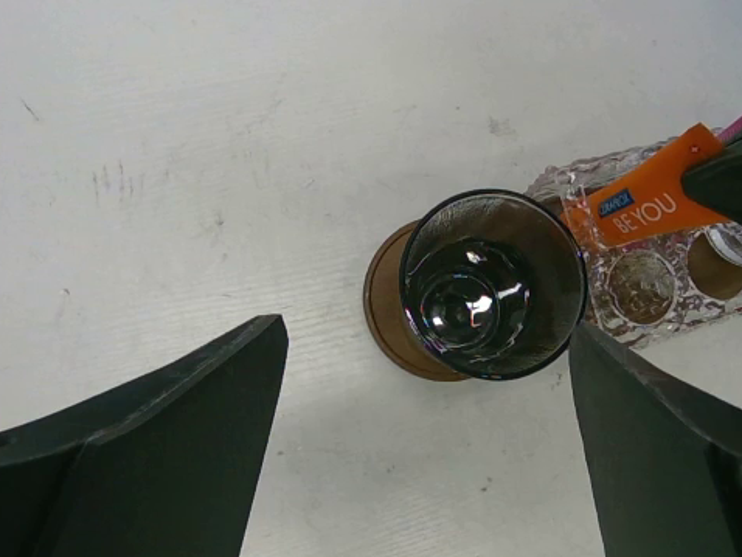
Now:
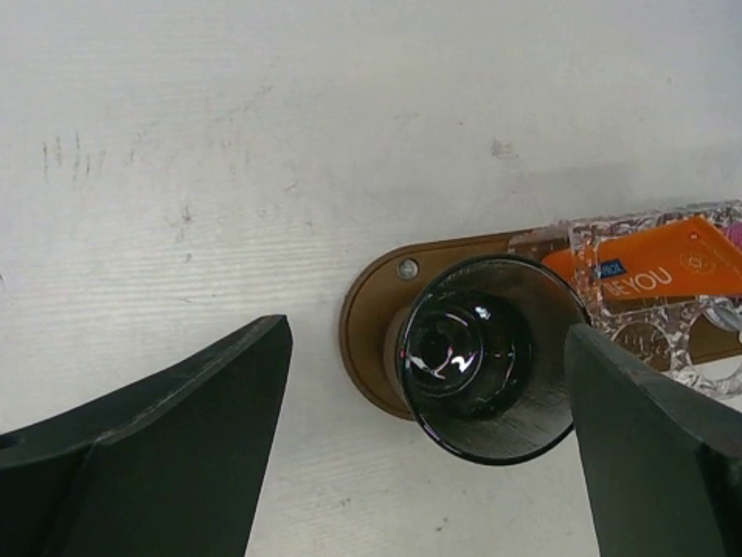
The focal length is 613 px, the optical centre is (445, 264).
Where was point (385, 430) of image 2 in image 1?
[421, 398]
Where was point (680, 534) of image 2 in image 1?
on the gripper
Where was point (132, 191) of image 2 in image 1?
[170, 205]
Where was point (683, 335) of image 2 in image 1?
[682, 258]
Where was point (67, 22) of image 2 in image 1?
[103, 69]
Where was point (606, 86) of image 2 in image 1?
[592, 56]
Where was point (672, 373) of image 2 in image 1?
[676, 295]
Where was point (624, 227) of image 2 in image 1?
[608, 165]
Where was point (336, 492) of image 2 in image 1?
[380, 460]
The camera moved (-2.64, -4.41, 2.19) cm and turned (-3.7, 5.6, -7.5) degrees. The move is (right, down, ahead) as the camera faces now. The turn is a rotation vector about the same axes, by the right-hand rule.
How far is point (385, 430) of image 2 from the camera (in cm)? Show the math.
In image 1: (421, 398)
Lens distortion: small
Without the rotation = (421, 398) rotated by (3.7, -5.6, 7.5) degrees = (347, 350)
Disparity in y = 350 - 430 = -80 px
Pixels from centre = 350 - 264 = 86 px
Depth = (focal length * move down - pixels from centre * move ahead) / disparity = (613 * (-4.41) - 86 * 2.19) / (-80) = (-2703.33 - 188.34) / (-80) = -2891.67 / (-80) = 36.1 cm
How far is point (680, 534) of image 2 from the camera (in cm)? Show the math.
In image 1: it moves with the camera, so can't triangulate
Depth by eye ~ 7.6 cm
